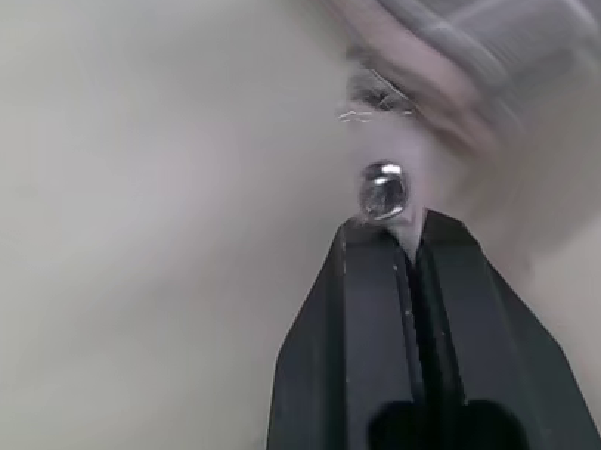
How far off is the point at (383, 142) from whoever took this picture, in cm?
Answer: roughly 8.1 centimetres
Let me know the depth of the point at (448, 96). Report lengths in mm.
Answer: roughly 82 millimetres
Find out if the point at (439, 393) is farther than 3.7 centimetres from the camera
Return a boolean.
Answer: true
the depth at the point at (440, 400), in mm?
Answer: roughly 63 millimetres
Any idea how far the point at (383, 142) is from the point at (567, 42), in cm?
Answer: roughly 3.3 centimetres
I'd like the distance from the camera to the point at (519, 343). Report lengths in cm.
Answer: roughly 6.3 centimetres
